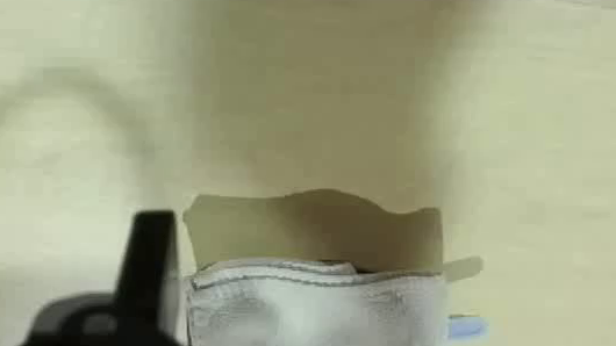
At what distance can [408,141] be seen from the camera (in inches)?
26.51

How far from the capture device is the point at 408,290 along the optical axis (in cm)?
65.7

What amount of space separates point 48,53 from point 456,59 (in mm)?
304

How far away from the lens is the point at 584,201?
0.722 metres

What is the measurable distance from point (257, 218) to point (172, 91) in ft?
0.403

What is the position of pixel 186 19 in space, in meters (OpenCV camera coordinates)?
(-0.088, -0.111, 0.610)

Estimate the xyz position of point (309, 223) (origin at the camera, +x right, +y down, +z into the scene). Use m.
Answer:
(0.001, 0.040, 0.681)

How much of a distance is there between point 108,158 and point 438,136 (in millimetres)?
256

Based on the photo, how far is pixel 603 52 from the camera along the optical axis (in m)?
0.680

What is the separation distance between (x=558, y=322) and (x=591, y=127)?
17.7 centimetres

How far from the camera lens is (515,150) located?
694 mm

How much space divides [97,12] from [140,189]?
13.8 centimetres

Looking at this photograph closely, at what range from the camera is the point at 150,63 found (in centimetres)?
61.5

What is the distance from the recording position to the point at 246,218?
0.670m

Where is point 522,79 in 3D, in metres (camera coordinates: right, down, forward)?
(0.165, -0.073, 0.674)

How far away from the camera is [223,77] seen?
629 mm

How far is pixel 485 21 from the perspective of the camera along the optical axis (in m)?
0.653

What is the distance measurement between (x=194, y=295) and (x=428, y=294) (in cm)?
17.9
